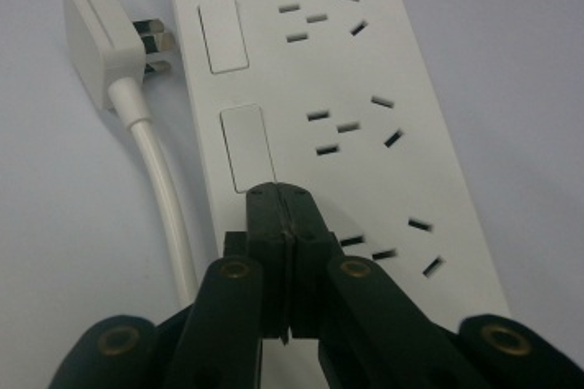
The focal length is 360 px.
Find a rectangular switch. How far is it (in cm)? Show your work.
Position in the image: (248, 148)
Endpoints: (226, 152), (268, 144)
Span in pixels = √((268 - 226)² + (152 - 144)²) = 43 px
Real span ≈ 1.4 cm
Depth = focal length · real span / span in pixels = 360 · 1.4 / 43 = 11.7 cm
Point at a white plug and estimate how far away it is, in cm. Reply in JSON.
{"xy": [112, 36], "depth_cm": 12.0}
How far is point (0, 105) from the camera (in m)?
0.153
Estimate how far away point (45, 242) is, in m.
0.140
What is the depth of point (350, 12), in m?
0.132
